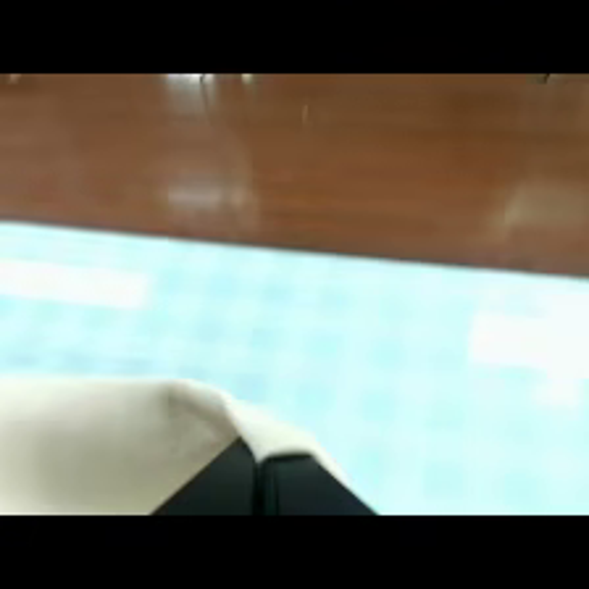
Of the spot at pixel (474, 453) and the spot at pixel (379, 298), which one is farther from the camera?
spot at pixel (379, 298)
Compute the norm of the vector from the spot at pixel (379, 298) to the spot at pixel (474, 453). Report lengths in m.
0.238
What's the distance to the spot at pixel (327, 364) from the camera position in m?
0.754
